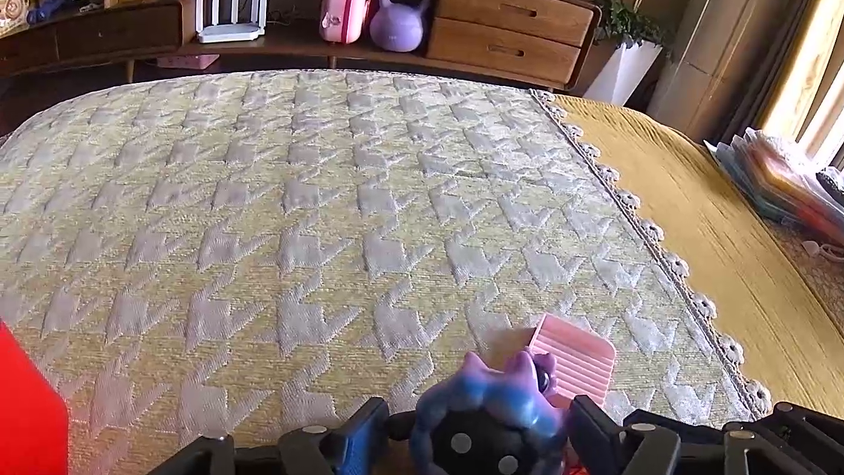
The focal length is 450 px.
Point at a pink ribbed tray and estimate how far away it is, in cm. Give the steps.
Location: (572, 361)
Edges: (528, 346), (611, 379)
Span in the image = √((611 - 528)² + (379 - 346)²) = 89 px
True span ≈ 4.2 cm
Distance = focal length × true span / span in the image = 450 × 4.2 / 89 = 21.2 cm
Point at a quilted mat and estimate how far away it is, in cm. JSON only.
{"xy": [303, 209], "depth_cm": 23.3}
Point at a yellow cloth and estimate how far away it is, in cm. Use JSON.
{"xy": [726, 233], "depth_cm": 33.9}
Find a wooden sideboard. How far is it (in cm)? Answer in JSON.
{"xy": [508, 24], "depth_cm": 124.6}
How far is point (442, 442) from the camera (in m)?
0.129
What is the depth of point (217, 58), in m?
1.364
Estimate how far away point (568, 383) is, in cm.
19.3
